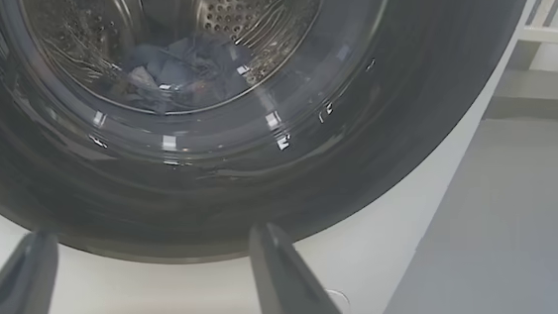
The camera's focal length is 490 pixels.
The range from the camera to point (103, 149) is 0.38 m.
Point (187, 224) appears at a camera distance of 0.41 m.
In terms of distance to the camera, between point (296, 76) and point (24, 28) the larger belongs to point (296, 76).
